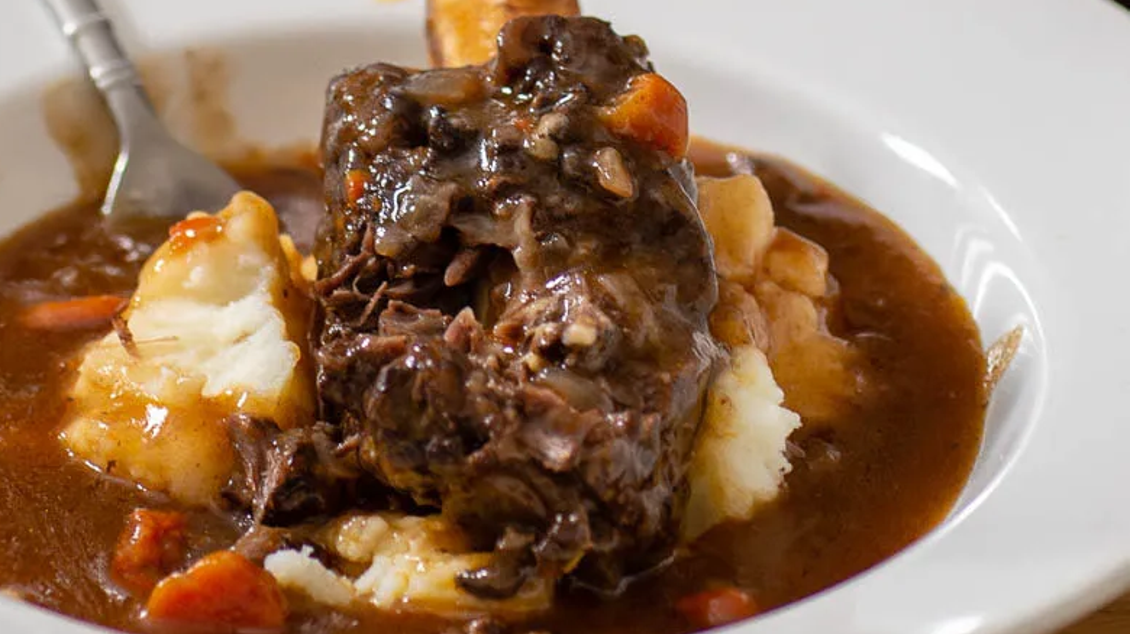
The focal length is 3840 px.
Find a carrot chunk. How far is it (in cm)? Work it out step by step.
Position in the image: (220, 597)
Opposite edges: (149, 597), (283, 598)
Size in the image = sqrt((283 - 149)^2 + (598 - 597)^2) = 134 px
Actual size ≈ 2.2 cm
Distance = focal length * actual size / size in the image = 3840 * 2.2 / 134 = 63.0 cm
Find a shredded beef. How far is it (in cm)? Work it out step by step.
Position in the image: (504, 307)
Opposite edges: (500, 35), (512, 591)
Size in the image = sqrt((512 - 500)^2 + (591 - 35)^2) = 556 px
Actual size ≈ 9.4 cm
Distance = focal length * actual size / size in the image = 3840 * 9.4 / 556 = 64.9 cm
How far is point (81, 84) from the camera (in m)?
0.772
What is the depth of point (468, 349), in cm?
63.9
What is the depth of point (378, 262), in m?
0.660
